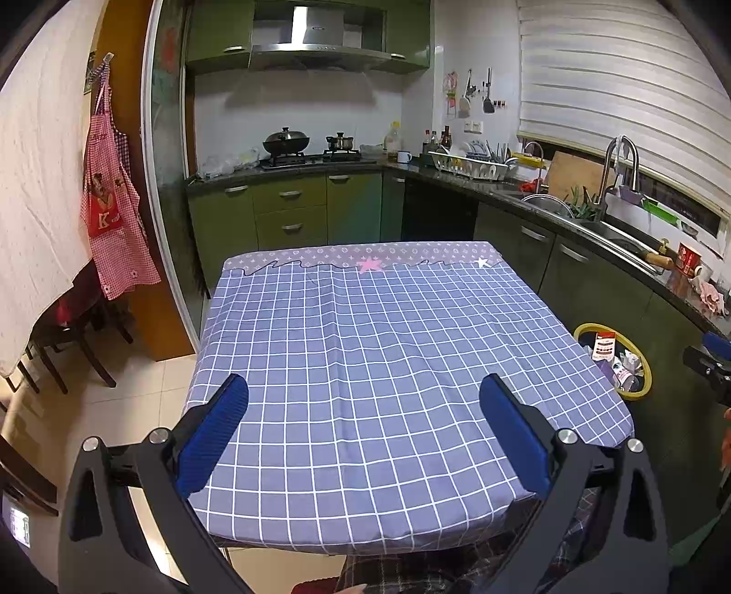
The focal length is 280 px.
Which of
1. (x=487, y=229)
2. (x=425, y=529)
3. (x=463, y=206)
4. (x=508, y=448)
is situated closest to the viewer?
(x=508, y=448)

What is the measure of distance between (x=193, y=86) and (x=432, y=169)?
1.829 meters

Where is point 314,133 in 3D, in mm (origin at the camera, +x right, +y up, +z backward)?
(-377, 1289, -1901)

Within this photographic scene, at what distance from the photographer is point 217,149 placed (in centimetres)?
166.0

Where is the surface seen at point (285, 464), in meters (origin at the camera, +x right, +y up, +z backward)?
(-0.074, -0.159, -0.230)

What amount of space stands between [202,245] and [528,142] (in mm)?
2105

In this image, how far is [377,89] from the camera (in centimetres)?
187.4

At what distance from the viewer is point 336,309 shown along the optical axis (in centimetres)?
44.9

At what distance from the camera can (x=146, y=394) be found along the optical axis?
40.33 inches

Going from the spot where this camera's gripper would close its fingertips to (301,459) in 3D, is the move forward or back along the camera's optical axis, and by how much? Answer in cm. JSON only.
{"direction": "forward", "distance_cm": 10.6}

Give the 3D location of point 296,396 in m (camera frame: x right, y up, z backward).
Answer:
(-0.077, -0.112, -0.304)

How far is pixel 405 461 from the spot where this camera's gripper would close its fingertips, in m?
0.168

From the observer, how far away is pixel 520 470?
67mm

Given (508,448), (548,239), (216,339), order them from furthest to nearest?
(548,239)
(216,339)
(508,448)

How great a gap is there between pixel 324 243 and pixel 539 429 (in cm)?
185.7

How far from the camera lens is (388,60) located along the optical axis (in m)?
1.430

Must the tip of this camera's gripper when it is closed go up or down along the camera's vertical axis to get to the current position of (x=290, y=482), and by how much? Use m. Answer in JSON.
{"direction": "down", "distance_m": 0.135}

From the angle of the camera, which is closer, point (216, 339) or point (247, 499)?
point (247, 499)

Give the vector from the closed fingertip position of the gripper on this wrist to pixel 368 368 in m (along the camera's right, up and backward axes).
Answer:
(0.008, -0.052, -0.215)

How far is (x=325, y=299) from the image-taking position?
46.9 cm

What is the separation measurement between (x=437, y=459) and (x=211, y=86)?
235.9 centimetres

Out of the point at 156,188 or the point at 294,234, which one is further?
the point at 294,234

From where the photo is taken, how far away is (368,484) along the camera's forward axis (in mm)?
217

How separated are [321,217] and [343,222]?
0.529 feet

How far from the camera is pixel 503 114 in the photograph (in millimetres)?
1301

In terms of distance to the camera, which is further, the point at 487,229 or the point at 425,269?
the point at 487,229

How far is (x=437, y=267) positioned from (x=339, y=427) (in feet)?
1.354
